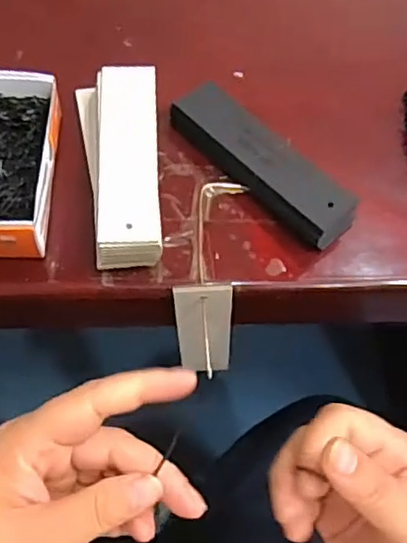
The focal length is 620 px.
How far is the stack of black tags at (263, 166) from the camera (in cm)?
37.0
